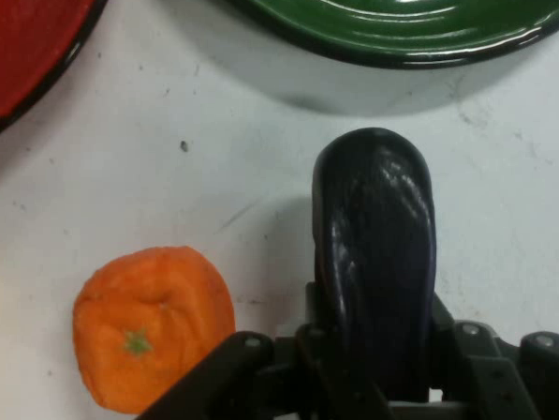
point-to-point distance the surface at (x=306, y=188)–the surface at (x=104, y=144) (m):
0.087
range to the surface at (x=306, y=188) (m):
0.242
range to the surface at (x=31, y=22) (m):
0.235
real distance the surface at (x=478, y=17) to the surface at (x=558, y=117) (m):
0.057
real distance the surface at (x=532, y=21) to the surface at (x=31, y=22) (m):
0.201
